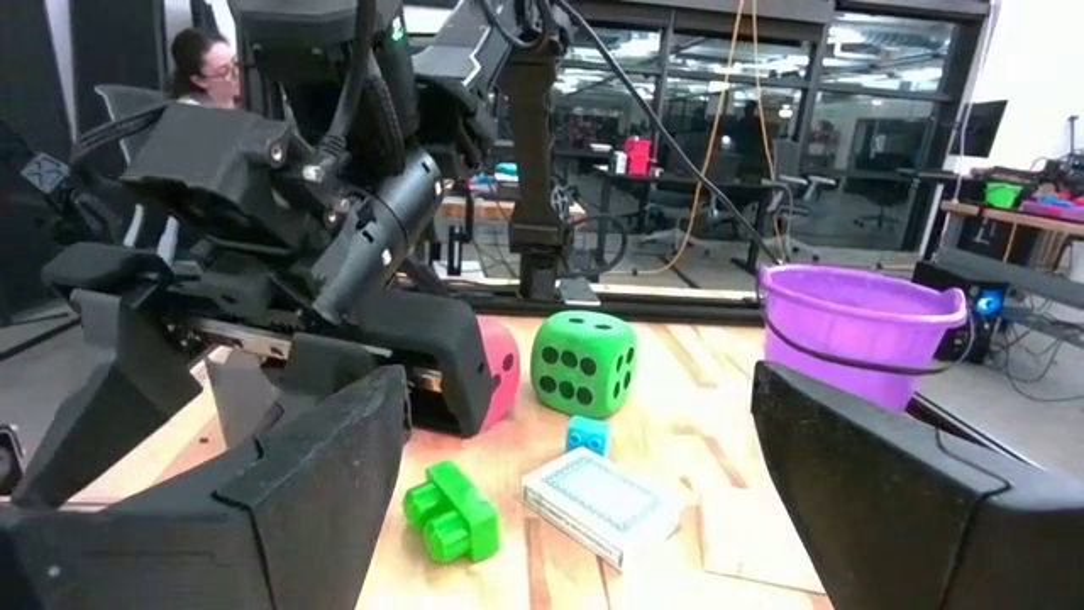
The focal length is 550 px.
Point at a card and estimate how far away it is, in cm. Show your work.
Location: (602, 497)
Edge pixels: (544, 464), (660, 541)
Span in pixels = sqrt((660 - 544)^2 + (541 - 464)^2) = 139 px
Actual span: about 9.3 cm
Depth = focal length * actual span / span in pixels = 550 * 9.3 / 139 = 36.8 cm
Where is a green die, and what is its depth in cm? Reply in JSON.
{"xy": [585, 361], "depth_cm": 48.6}
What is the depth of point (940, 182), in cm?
341.5
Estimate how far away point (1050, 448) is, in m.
2.121
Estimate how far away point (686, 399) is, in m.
0.557
